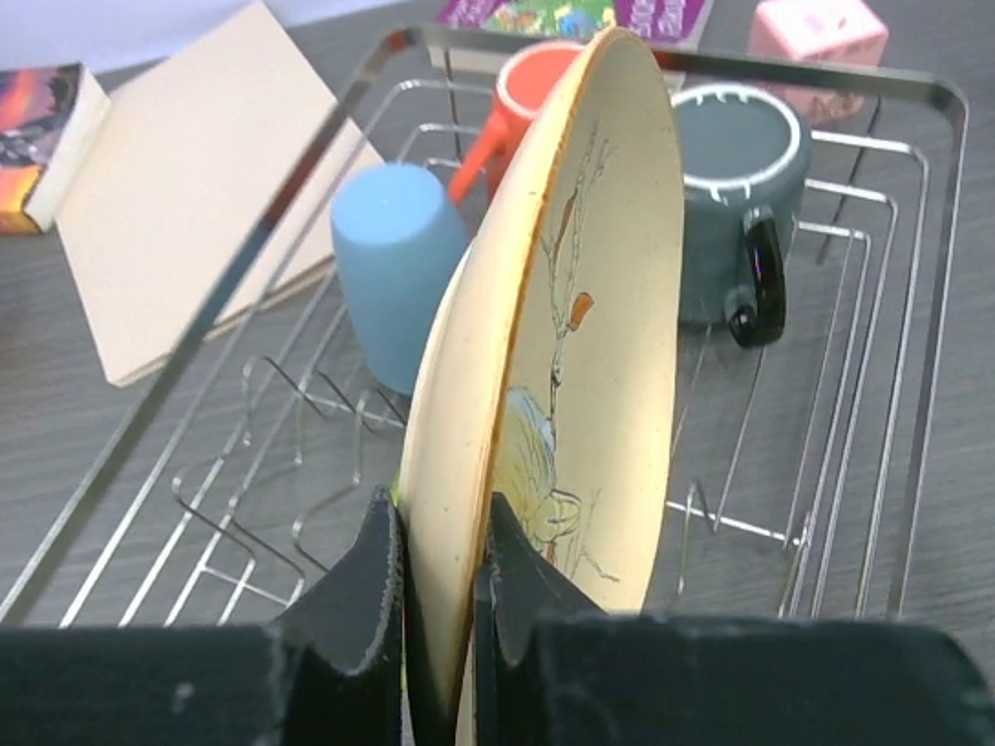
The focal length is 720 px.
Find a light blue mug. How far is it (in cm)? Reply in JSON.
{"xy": [399, 234], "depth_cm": 31.0}
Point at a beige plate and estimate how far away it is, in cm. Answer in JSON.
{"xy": [542, 408], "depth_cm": 20.4}
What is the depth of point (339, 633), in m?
0.079
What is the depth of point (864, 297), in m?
0.408
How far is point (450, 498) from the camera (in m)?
0.107
